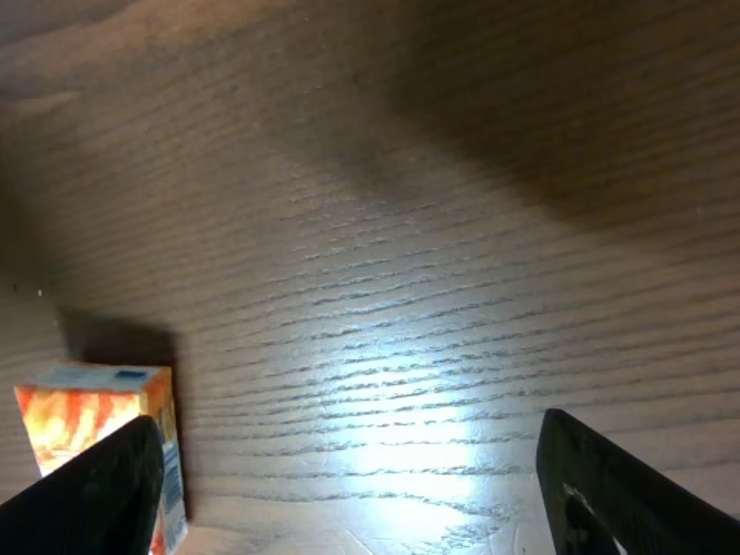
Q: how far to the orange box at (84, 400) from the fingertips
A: around 11.5 centimeters
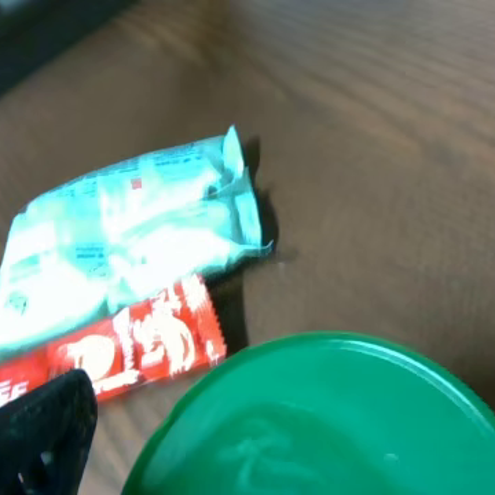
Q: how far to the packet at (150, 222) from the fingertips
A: around 12.6 centimeters
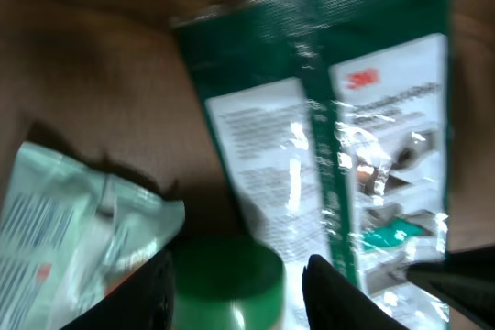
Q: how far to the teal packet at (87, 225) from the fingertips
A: around 8.3 centimeters
